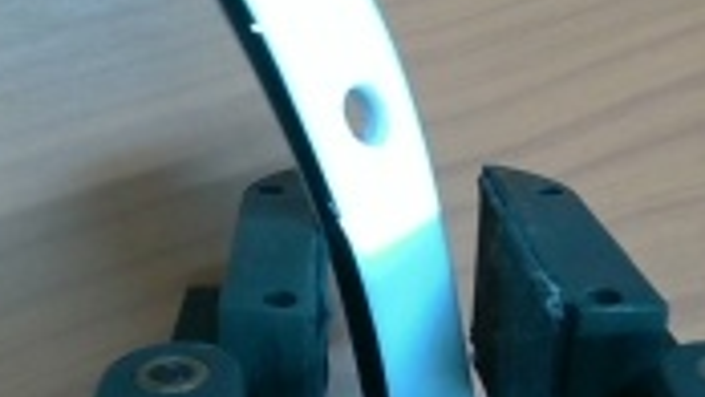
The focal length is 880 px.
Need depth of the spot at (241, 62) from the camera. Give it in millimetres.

about 119 millimetres

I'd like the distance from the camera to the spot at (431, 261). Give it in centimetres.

about 9.1 centimetres

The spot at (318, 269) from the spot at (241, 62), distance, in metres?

about 0.043 metres

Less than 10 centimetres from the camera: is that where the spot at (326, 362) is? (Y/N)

Y

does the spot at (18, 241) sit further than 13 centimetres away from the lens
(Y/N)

N

